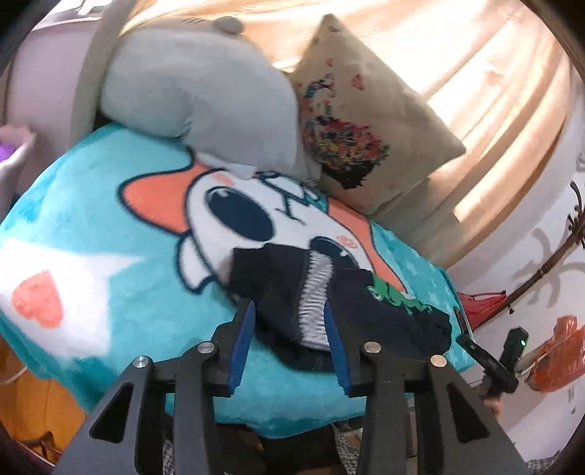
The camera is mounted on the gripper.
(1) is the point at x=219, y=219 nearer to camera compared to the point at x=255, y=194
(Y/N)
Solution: Y
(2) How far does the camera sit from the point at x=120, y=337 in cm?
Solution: Looks like 12.4cm.
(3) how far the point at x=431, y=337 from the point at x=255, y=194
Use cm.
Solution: Close to 39.6cm.
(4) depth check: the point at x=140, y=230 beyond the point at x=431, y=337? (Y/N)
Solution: N
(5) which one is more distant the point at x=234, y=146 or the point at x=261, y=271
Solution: Probably the point at x=234, y=146.
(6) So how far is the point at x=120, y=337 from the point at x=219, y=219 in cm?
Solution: approx 17.6cm
